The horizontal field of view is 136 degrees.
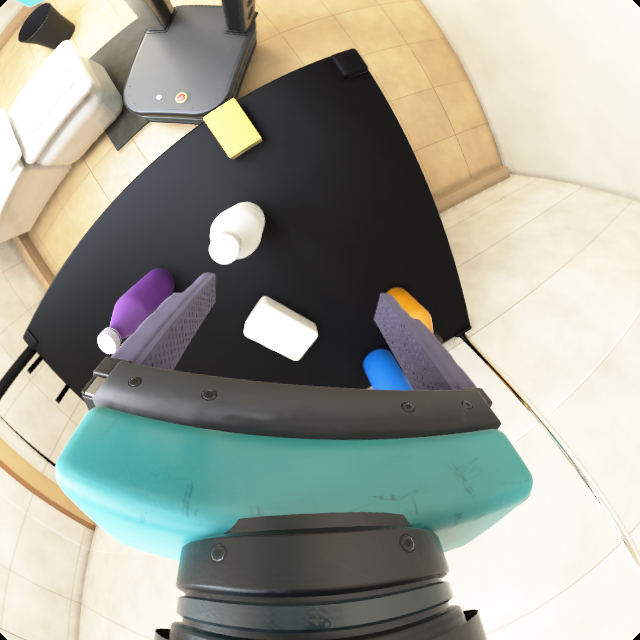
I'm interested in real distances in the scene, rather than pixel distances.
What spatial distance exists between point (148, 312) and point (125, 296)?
45mm

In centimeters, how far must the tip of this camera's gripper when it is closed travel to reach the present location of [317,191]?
31.0

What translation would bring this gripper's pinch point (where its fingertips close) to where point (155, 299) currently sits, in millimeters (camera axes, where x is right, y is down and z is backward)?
(-250, -15, -175)

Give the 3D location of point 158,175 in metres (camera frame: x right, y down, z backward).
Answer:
(-0.285, -0.255, -0.369)

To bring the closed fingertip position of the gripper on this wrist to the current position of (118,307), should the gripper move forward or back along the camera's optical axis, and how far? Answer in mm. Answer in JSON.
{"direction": "forward", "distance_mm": 109}

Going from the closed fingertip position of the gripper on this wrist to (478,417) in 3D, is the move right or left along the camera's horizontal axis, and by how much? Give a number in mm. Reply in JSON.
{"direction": "right", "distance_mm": 70}

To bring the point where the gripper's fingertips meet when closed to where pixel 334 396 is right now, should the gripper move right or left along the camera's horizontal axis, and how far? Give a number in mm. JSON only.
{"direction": "right", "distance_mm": 21}

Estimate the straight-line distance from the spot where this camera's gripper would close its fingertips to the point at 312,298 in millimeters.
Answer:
330

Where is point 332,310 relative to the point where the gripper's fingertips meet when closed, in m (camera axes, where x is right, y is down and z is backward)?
(0.043, -0.002, -0.350)

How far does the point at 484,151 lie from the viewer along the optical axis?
46.86 inches

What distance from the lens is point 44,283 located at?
1.028 metres

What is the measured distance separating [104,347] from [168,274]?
0.213 m

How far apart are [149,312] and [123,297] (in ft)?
0.159

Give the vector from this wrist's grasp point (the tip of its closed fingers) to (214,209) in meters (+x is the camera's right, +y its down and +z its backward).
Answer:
(-0.168, -0.176, -0.215)

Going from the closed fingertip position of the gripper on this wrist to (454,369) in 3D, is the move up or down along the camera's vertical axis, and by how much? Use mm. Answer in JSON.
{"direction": "down", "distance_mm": 42}

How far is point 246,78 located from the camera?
2.876ft

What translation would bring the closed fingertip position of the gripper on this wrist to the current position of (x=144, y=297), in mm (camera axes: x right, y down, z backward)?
(-253, -17, -147)

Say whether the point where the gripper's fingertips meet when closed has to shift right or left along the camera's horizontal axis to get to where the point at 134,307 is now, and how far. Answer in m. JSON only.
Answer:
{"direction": "left", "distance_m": 0.253}

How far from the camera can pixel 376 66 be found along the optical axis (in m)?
0.914

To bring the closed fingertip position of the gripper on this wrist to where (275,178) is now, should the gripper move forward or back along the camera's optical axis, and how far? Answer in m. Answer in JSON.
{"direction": "forward", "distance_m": 0.208}
